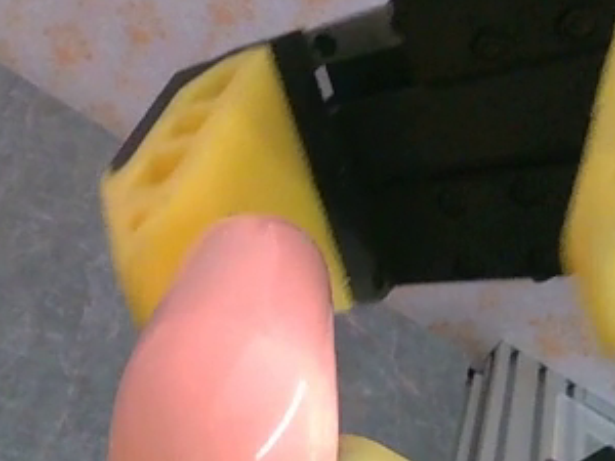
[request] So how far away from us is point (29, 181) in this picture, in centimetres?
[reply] Point (29, 181) appears at a camera distance of 66.5 centimetres.
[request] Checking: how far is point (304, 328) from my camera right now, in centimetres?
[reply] The distance between the lens and point (304, 328) is 7.6 centimetres.
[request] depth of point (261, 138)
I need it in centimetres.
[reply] The depth of point (261, 138) is 15.2 centimetres.
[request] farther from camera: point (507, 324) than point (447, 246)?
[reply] yep
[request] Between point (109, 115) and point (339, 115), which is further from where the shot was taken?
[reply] Between point (339, 115) and point (109, 115), the more distant from the lens is point (109, 115).
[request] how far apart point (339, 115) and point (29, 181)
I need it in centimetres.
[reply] From point (339, 115) to point (29, 181) it is 54.1 centimetres.
